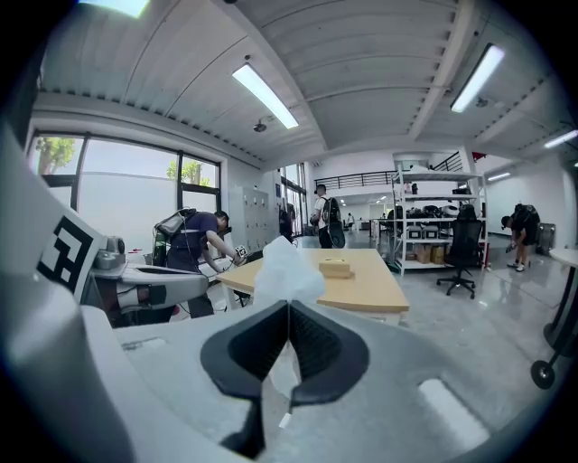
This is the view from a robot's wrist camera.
3D dist the surface at (411, 285) to the surface at (238, 222) ... 10.3 feet.
direct distance the surface at (262, 213)–the surface at (227, 259) ... 4.1 feet.
excess range of the surface at (305, 169) relative to the surface at (411, 285) ... 11.6 feet.
the surface at (197, 194) depth (from camera) ... 7.5 feet.
distance from camera to the surface at (238, 222) ... 8.3 feet.
